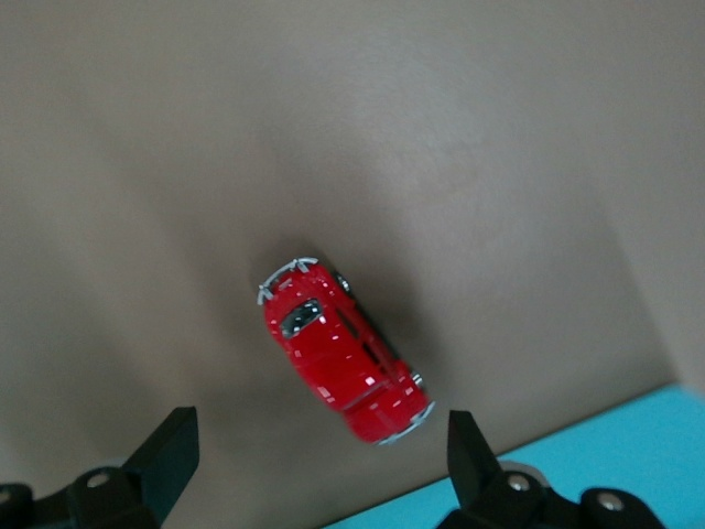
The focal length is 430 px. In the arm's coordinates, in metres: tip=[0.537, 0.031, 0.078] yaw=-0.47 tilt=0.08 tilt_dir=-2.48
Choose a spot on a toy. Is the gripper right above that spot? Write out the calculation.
Toy: at (340, 352)
Going straight down, the gripper lands at: (335, 368)
Offset right in the picture ~ 0.003 m
Offset up in the picture ~ 0.008 m
Picture right, in the arm's axes = (cos(yaw), sin(yaw)) = (cos(-0.47), sin(-0.47)) = (0.892, -0.453)
Picture up, in the arm's axes = (-sin(yaw), cos(yaw)) = (0.453, 0.892)
Move = offset right * picture right + offset up * picture up = 0.003 * (0.892, -0.453) + 0.008 * (0.453, 0.892) = (0.006, 0.006) m
Target = tip + move = (0.537, 0.031) + (0.006, 0.006) = (0.543, 0.037) m
Length of the move = sqrt(0.006**2 + 0.006**2) = 0.008 m
Lined up (within 0.02 m)? 0.008 < 0.02, so yes
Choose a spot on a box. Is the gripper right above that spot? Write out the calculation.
Box: at (639, 441)
Going straight down, the gripper lands at: (335, 368)
Offset right in the picture ~ 0.176 m
Offset up in the picture ~ -0.059 m
Picture right, in the arm's axes = (cos(yaw), sin(yaw)) = (cos(-0.47), sin(-0.47)) = (0.892, -0.453)
Picture up, in the arm's axes = (-sin(yaw), cos(yaw)) = (0.453, 0.892)
Move = offset right * picture right + offset up * picture up = 0.176 * (0.892, -0.453) + (-0.059) * (0.453, 0.892) = (0.130, -0.132) m
Target = tip + move = (0.537, 0.031) + (0.130, -0.132) = (0.667, -0.101) m
Length of the move = sqrt(0.130**2 + (-0.132)**2) = 0.185 m
Lined up (within 0.02 m)? 0.185 >= 0.02, so no
